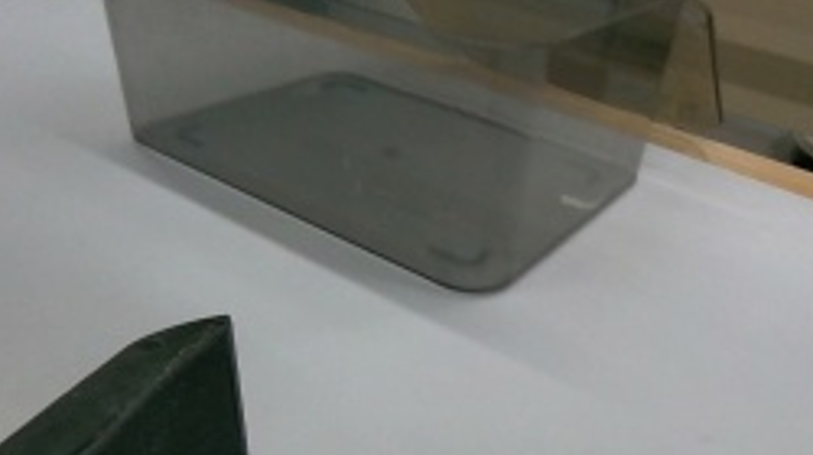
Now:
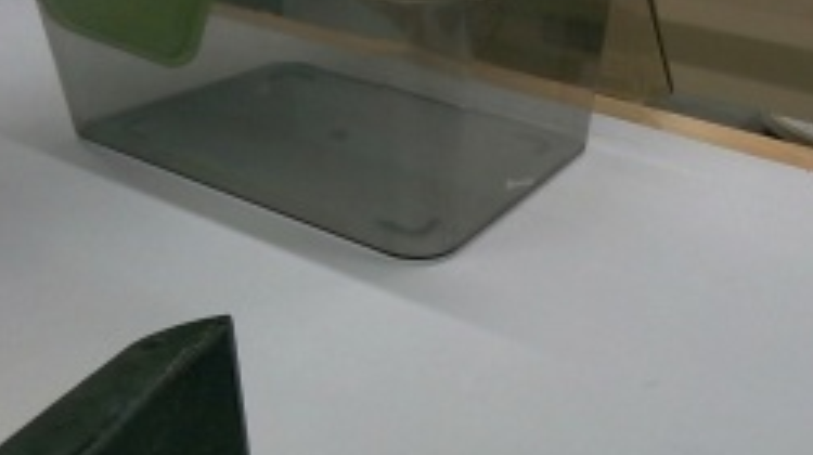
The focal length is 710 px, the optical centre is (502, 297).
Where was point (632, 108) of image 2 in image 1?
[682, 138]
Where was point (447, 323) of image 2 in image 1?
[498, 359]
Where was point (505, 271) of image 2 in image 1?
[555, 306]
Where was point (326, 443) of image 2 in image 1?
out of view
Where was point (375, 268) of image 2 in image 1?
[426, 295]
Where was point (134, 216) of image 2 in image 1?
[187, 226]
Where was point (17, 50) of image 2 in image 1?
[79, 47]
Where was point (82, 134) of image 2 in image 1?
[139, 139]
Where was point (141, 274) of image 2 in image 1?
[194, 289]
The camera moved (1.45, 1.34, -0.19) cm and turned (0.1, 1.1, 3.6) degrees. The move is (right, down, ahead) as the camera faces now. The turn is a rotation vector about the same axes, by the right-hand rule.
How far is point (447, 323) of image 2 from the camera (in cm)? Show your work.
In image 1: (498, 359)
Lens distortion: small
Without the rotation = (498, 359) rotated by (-0.1, -1.1, -3.6) degrees = (488, 361)
Parallax in x = 488 − 447 = 41 px
Pixels from centre = 488 − 502 = -14 px
Depth = (focal length × move right − pixels from centre × move ahead) ÷ parallax = (710 × 1.45 − (-14) × (-0.19)) ÷ 41 = (1029.5 − 2.66) ÷ 41 = 1026.84 ÷ 41 = 25.0 cm
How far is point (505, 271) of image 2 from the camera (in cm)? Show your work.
In image 1: (555, 306)
Lens distortion: small
Without the rotation = (555, 306) rotated by (-0.1, -1.1, -3.6) degrees = (542, 304)
Parallax in x = 542 − 505 = 37 px
Pixels from centre = 542 − 502 = 40 px
Depth = (focal length × move right − pixels from centre × move ahead) ÷ parallax = (710 × 1.45 − 40 × (-0.19)) ÷ 37 = (1029.5 − (-7.6)) ÷ 37 = 1037.1 ÷ 37 = 28.0 cm
